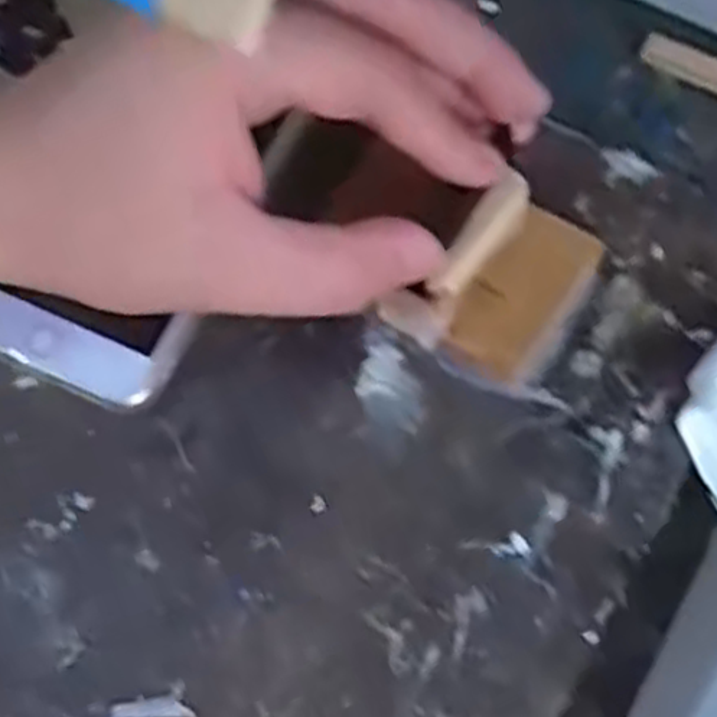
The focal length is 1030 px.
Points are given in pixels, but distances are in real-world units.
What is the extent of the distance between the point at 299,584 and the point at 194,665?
0.04 metres

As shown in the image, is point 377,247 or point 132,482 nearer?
point 377,247

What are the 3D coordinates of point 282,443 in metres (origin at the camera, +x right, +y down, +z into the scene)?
(-0.024, 0.027, 0.326)

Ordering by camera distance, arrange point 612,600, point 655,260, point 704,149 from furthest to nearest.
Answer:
point 704,149, point 655,260, point 612,600

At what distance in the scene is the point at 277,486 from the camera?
32.1cm

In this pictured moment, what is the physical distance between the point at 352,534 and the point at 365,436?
33 millimetres

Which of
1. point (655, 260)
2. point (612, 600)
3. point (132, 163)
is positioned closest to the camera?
point (132, 163)

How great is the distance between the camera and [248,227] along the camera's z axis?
0.28 metres

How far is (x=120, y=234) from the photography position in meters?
0.27

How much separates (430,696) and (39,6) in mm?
285

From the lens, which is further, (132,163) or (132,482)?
(132,482)

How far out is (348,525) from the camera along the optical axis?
31.5cm

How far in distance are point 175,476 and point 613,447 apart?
138mm

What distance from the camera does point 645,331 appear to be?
338 mm

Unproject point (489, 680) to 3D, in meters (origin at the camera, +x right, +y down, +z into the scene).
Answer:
(0.039, 0.095, 0.296)

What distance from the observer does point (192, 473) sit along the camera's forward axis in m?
0.32

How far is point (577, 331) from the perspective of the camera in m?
0.34

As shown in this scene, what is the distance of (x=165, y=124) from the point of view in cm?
25.7

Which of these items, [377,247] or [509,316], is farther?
[509,316]

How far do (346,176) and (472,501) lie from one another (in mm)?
115

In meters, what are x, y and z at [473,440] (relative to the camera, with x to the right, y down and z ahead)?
(0.037, 0.026, 0.327)

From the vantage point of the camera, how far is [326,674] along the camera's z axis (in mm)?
299
